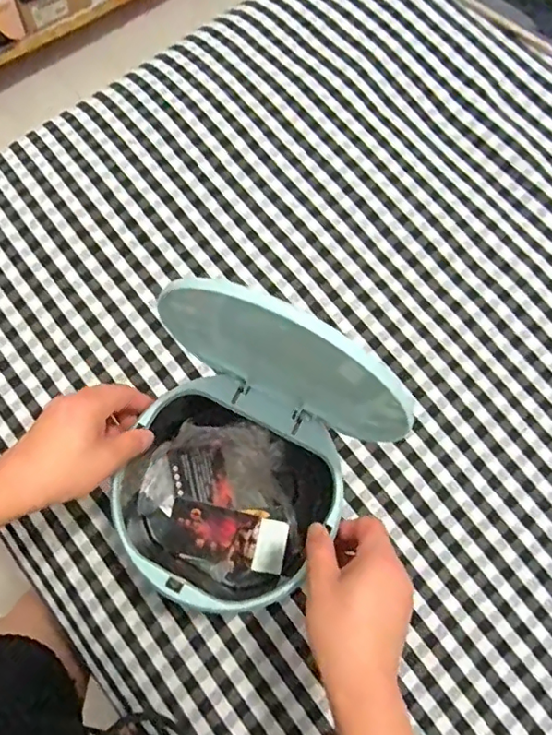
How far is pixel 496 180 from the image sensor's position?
64.9cm

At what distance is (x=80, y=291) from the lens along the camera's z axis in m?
0.564

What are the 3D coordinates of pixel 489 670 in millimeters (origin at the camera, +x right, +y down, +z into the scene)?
(194, 277, 504)

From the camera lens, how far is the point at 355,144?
636 mm

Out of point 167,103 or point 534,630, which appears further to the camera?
point 167,103

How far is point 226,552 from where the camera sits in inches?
20.03

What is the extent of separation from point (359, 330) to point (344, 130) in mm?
245

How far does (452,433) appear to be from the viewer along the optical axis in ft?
1.840

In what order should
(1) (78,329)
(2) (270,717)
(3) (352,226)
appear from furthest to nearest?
(3) (352,226), (1) (78,329), (2) (270,717)

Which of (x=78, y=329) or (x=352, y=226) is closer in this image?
(x=78, y=329)

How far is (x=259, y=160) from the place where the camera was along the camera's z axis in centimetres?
62.8

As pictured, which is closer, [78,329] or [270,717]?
[270,717]

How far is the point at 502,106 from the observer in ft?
2.204

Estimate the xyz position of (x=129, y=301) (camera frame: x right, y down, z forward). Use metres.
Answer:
(-0.154, -0.069, 0.564)

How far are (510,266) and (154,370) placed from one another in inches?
15.62

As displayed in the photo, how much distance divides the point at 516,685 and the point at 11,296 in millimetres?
618

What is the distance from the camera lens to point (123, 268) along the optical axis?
0.574m

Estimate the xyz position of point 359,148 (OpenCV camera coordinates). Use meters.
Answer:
(0.095, -0.251, 0.634)

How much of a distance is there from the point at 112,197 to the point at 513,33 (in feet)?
1.776

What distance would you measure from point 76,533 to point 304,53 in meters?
0.614

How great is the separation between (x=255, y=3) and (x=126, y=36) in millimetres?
1135

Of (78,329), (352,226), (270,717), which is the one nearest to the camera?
(270,717)

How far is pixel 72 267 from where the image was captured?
1.873 feet
